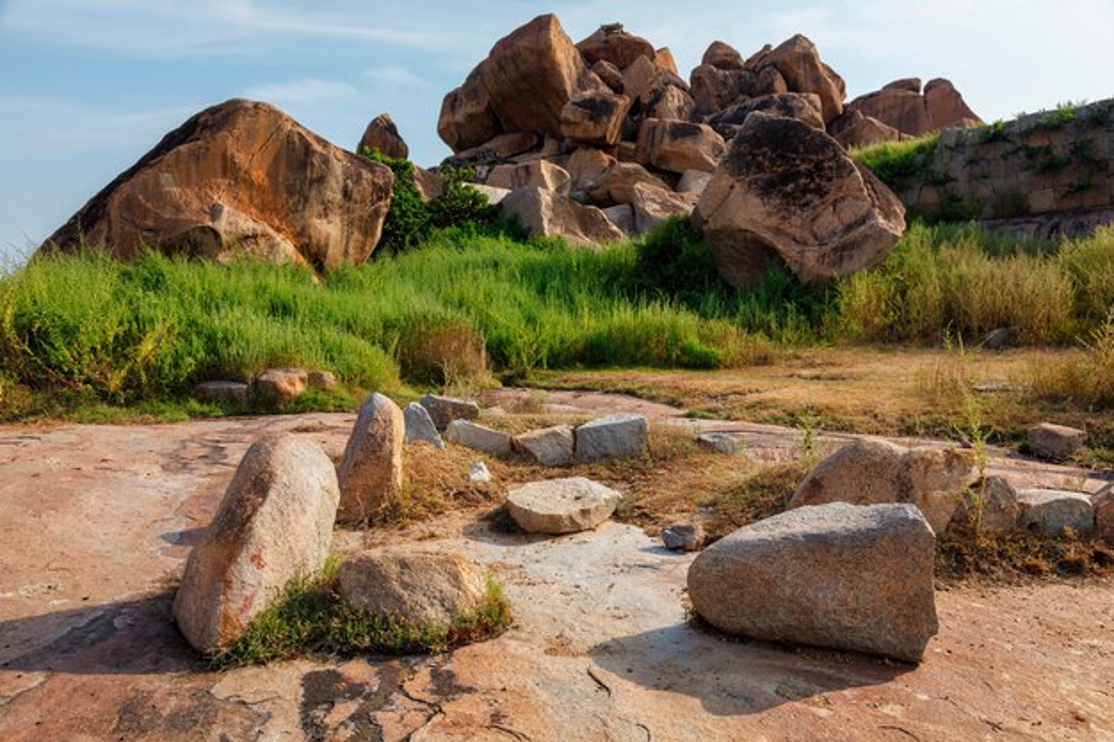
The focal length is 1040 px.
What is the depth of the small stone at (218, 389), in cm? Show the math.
Edge pixels: (195, 388), (248, 391)
Actual size ≈ 35.8 cm
Size in pixels = √((248 − 195)² + (391 − 388)²) = 53 px
Distance = focal length × actual size ÷ size in pixels = 1040 × 35.8 ÷ 53 = 702.5 cm
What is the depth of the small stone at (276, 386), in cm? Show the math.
Edge pixels: (251, 385), (308, 385)
Actual size ≈ 39.1 cm
Size in pixels = 308 − 251 = 57 px
Distance = focal length × actual size ÷ size in pixels = 1040 × 39.1 ÷ 57 = 713.4 cm
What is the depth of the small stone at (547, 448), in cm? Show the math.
Edge pixels: (513, 446), (574, 446)
Actual size ≈ 31.5 cm
Size in pixels = 574 − 513 = 61 px
Distance = focal length × actual size ÷ size in pixels = 1040 × 31.5 ÷ 61 = 537.0 cm
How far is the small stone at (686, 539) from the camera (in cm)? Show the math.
Edge pixels: (660, 539), (707, 535)
Actual size ≈ 18.7 cm
Size in pixels = √((707 − 660)² + (539 − 535)²) = 47 px
Distance = focal length × actual size ÷ size in pixels = 1040 × 18.7 ÷ 47 = 413.8 cm
